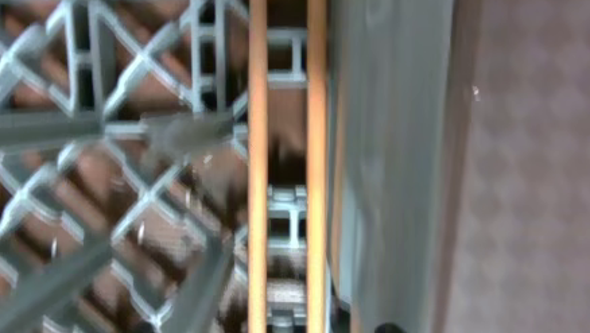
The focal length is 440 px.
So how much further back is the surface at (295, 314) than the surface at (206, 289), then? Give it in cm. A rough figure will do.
Approximately 5 centimeters.
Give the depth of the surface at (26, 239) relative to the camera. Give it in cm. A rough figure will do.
Approximately 19 centimeters.
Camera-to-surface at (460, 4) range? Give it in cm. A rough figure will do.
Approximately 18 centimeters.
